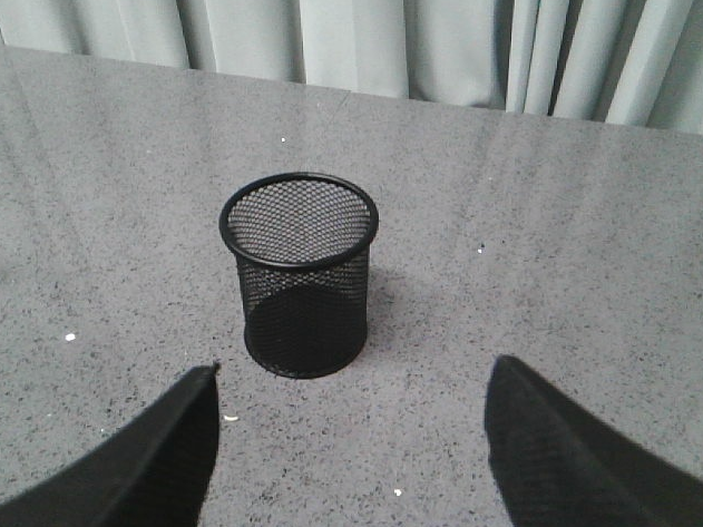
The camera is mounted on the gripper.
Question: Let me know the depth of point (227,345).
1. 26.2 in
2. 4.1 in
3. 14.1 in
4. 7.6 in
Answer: 3

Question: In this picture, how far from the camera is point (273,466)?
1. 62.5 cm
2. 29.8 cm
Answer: 2

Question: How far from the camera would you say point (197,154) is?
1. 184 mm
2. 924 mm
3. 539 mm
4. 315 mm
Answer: 3

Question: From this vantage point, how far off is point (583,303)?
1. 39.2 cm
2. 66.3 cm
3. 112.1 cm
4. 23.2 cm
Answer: 1

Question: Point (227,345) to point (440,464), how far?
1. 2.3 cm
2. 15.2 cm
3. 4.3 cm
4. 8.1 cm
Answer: 2

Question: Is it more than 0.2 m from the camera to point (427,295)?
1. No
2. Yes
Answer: 2

